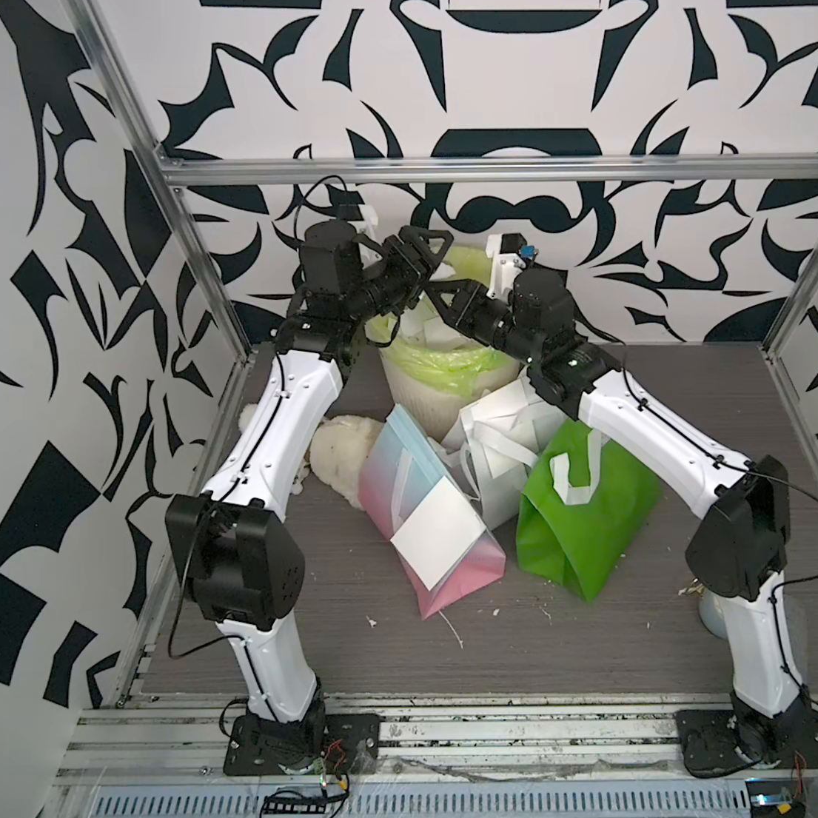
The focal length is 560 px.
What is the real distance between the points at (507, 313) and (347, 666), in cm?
56.4
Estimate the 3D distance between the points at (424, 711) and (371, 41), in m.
0.970
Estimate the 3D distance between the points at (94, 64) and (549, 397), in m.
0.824
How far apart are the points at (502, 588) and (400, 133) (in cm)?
76.2
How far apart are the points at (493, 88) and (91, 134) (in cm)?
59.9
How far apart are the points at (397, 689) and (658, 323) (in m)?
0.897
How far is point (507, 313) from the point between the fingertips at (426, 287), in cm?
14.1
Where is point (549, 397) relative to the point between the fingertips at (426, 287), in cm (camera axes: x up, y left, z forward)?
-15.4, -15.5, -12.7
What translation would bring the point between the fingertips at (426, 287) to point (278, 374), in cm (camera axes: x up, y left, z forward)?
-13.0, 12.8, -20.8
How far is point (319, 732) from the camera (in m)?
0.679
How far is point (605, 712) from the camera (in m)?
0.784
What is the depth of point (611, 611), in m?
0.873
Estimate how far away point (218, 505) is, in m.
0.480
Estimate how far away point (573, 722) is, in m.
0.777
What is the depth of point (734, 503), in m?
0.518
